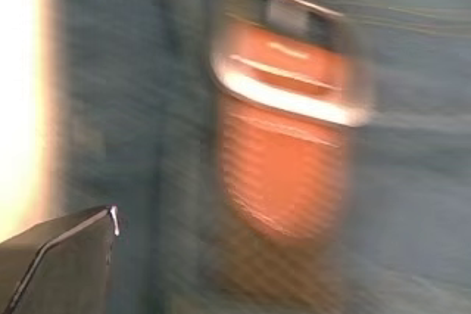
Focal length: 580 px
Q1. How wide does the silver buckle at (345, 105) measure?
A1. approx. 5 cm

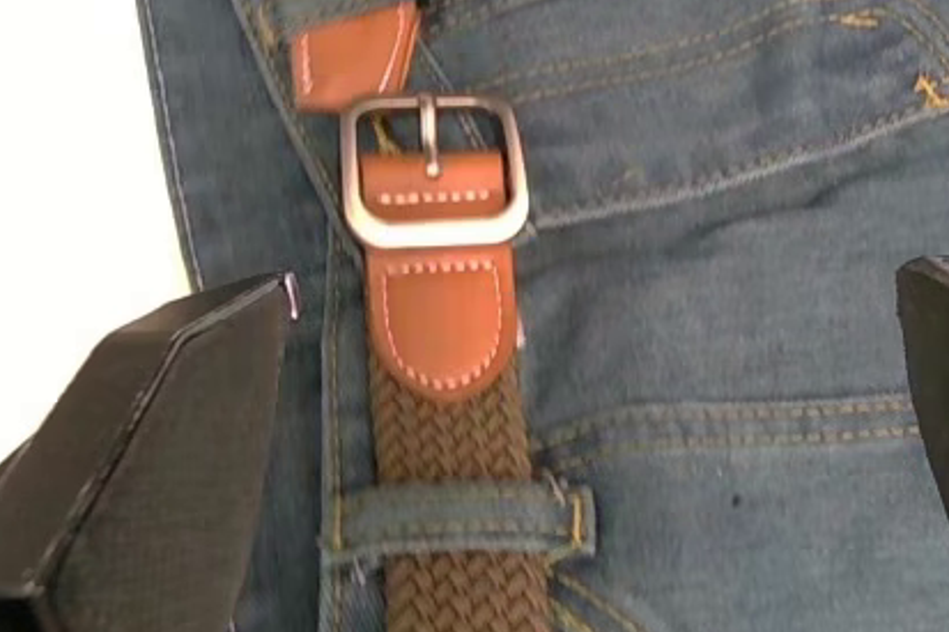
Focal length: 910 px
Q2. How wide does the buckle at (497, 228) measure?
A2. approx. 4 cm

